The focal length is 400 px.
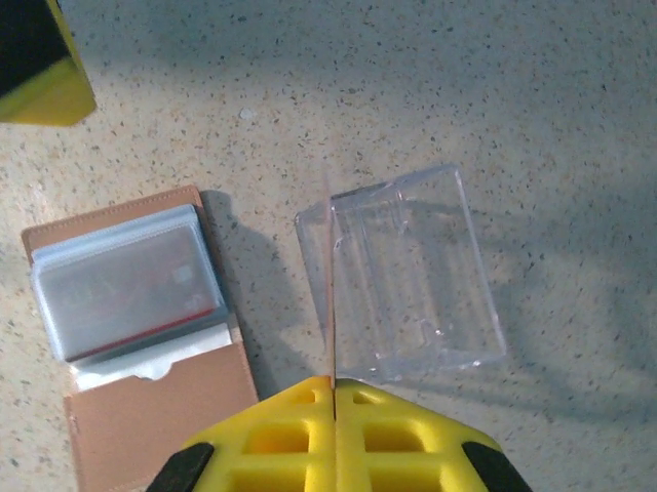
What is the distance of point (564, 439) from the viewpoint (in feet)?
0.876

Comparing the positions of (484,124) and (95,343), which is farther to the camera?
(484,124)

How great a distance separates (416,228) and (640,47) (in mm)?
218

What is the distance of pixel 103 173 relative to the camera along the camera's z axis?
245 mm

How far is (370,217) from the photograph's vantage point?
0.262 m

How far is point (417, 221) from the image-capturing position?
10.44 inches

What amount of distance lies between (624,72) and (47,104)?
0.356 meters

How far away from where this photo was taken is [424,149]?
0.883 feet

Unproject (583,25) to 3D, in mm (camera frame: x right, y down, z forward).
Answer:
(184, -163, 288)

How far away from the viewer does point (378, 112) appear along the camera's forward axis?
267mm

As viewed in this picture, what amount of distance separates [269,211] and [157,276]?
7.7cm

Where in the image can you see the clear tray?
[411, 276]

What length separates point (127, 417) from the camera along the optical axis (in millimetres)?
224

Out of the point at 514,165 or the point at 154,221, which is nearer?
the point at 154,221

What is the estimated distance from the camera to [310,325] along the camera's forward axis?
0.254m

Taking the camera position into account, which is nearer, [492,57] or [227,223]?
[227,223]

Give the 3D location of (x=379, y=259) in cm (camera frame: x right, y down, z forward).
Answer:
(3.2, 0.6, 26.1)

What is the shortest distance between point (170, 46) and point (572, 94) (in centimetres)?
27.7
